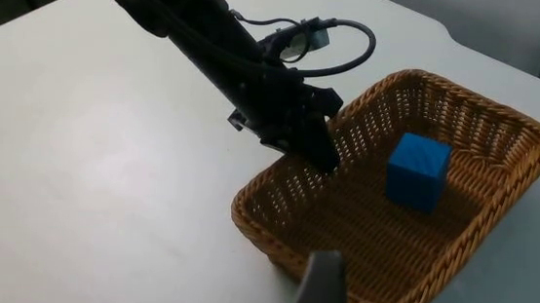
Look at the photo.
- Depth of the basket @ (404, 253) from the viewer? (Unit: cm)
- Measured from the camera, the basket @ (404, 253) is 56.6 centimetres away.
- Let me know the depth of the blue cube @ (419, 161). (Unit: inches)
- In camera coordinates, the blue cube @ (419, 161) has a depth of 22.8 inches.
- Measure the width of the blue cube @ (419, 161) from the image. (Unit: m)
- The blue cube @ (419, 161) is approximately 0.057 metres in width.
